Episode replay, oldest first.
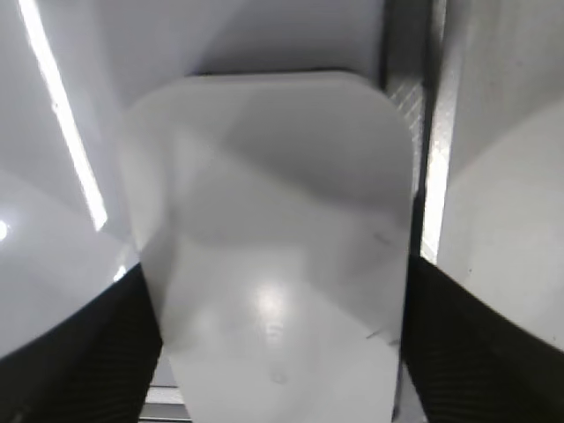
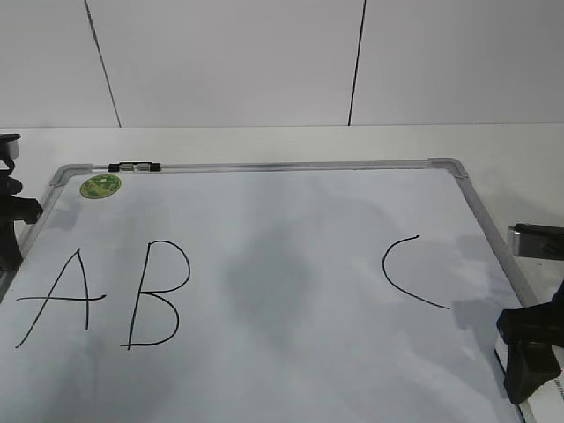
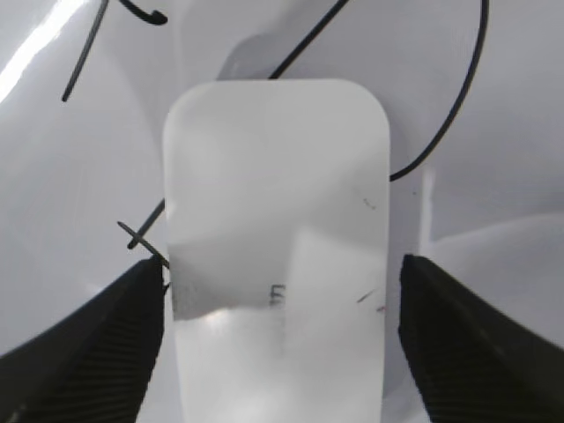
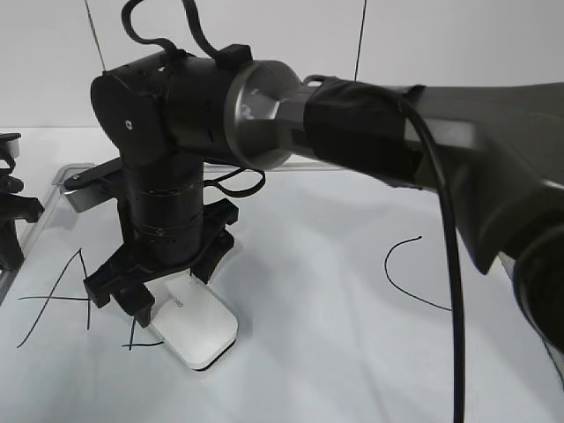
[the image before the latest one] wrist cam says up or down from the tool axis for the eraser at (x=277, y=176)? up
